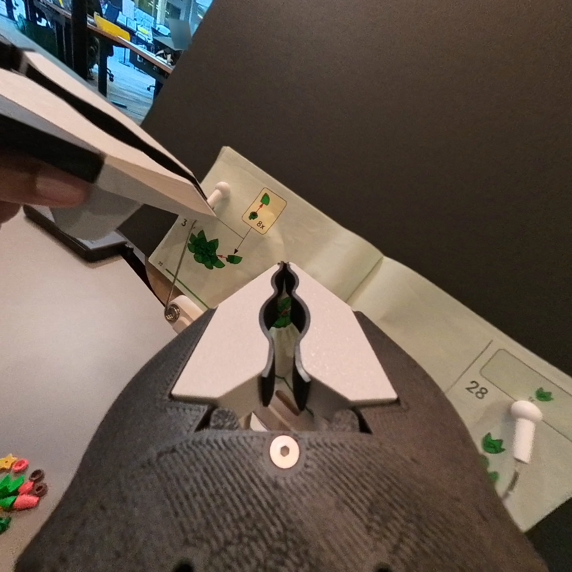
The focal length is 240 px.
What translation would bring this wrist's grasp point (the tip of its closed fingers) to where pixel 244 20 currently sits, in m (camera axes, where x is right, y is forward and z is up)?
(-0.029, 0.015, 0.171)

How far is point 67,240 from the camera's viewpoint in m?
0.33

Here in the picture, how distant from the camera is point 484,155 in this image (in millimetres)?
122

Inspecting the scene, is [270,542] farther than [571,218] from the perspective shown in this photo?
No

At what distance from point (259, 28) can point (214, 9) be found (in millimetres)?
45

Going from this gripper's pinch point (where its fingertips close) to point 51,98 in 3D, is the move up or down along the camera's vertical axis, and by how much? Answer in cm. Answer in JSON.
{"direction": "up", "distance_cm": 6.2}

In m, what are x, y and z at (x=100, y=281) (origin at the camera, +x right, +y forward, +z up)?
(-0.247, 0.319, 0.005)

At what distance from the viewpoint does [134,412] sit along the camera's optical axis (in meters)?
0.06

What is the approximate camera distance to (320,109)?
0.491 ft

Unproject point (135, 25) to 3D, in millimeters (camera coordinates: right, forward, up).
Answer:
(-2472, 3940, 4272)

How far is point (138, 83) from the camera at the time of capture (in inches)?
169.45

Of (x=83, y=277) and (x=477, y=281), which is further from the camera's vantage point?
(x=83, y=277)

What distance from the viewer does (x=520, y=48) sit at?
117mm

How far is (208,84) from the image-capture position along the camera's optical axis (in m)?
0.18

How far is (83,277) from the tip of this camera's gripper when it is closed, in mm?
310

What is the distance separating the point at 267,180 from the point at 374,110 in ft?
0.24

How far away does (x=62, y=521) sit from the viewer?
4.4cm

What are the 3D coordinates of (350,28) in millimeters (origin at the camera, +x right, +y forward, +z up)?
(39, 145, 155)

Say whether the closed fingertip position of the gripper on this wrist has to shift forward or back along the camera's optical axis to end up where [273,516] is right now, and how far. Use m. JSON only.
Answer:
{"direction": "back", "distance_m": 0.111}

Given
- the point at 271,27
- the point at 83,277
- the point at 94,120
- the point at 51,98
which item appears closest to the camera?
the point at 51,98

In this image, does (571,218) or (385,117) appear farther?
(385,117)

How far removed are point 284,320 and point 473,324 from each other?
0.10 meters

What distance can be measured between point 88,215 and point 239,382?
0.12 metres

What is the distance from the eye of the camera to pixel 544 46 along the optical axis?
11.4cm

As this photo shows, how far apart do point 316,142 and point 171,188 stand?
9.1 cm

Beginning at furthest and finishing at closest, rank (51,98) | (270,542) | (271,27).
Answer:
(271,27) → (51,98) → (270,542)

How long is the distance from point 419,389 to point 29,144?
5.89 inches
